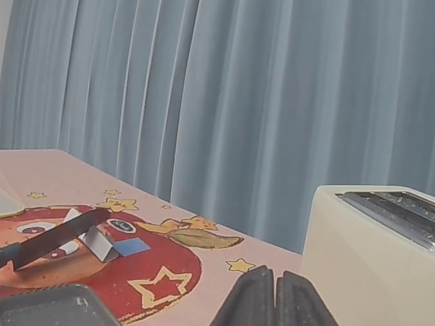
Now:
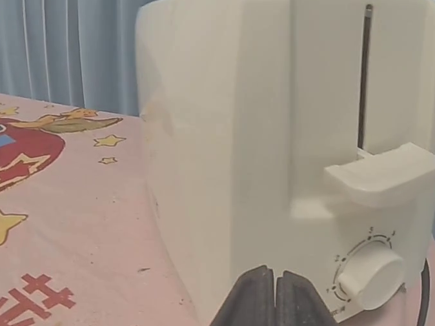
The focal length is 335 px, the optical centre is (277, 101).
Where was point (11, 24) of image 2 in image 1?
[110, 94]
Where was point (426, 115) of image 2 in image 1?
out of view
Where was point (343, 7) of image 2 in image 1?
out of view
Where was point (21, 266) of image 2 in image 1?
out of view
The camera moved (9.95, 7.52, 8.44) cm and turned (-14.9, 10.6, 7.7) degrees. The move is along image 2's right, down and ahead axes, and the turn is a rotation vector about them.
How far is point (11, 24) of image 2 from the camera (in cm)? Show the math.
Same point in image 1: (110, 94)
Lens distortion: too large to triangulate
Estimated depth ≈ 133.9 cm
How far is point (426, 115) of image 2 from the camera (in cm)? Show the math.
Same point in image 1: out of view, so can't triangulate
Estimated depth ≈ 14.9 cm
